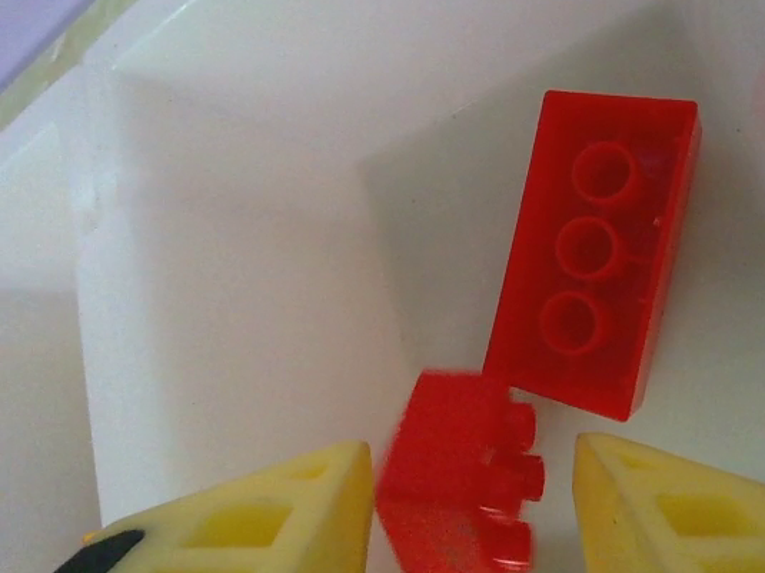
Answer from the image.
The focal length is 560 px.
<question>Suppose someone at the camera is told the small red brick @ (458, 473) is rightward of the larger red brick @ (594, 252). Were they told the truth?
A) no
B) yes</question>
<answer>A) no</answer>
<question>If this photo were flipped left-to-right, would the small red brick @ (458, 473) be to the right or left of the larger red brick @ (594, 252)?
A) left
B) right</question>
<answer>B) right</answer>
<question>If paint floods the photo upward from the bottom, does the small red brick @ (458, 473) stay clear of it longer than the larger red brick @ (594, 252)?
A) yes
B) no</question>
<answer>B) no</answer>
